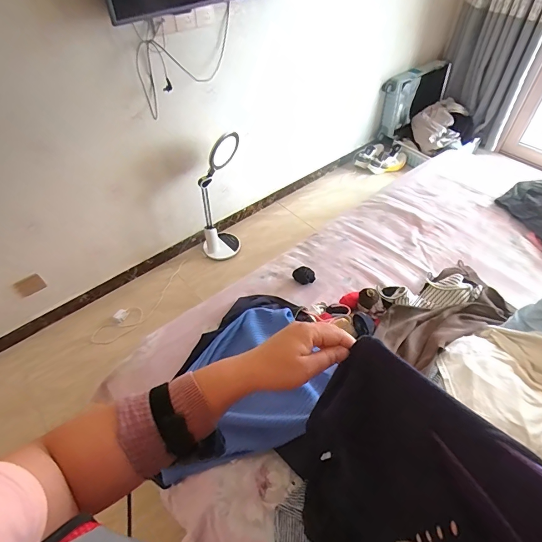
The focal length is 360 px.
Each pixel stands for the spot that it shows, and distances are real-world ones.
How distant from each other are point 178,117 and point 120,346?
3.361 feet

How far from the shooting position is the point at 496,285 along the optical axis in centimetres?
115.2

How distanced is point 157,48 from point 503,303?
1356 millimetres

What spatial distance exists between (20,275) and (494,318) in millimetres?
1708

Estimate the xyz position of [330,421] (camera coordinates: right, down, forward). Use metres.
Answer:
(0.136, 0.343, 0.814)

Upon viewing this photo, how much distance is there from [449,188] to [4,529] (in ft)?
5.259

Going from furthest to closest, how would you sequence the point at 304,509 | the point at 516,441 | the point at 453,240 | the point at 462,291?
the point at 453,240, the point at 462,291, the point at 304,509, the point at 516,441

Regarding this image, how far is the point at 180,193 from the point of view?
5.322 feet

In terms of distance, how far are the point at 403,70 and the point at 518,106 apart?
0.690 meters

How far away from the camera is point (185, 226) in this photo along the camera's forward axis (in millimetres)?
1803

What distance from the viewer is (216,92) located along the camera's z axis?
1494mm

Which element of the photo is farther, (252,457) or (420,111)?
(420,111)

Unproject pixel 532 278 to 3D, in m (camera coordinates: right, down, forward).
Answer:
(0.830, 0.024, 1.135)

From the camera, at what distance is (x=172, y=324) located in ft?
3.653

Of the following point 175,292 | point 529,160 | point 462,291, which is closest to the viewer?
point 462,291

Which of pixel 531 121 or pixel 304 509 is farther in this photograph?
pixel 531 121

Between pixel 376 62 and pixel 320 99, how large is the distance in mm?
381

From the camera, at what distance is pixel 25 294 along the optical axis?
1512 mm

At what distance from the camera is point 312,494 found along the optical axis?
31.03 inches

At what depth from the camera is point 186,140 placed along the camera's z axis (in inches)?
63.58

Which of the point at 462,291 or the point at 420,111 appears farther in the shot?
the point at 420,111

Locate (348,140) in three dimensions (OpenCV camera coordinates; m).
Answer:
(0.499, -0.841, 2.304)

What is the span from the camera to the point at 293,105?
1895 mm
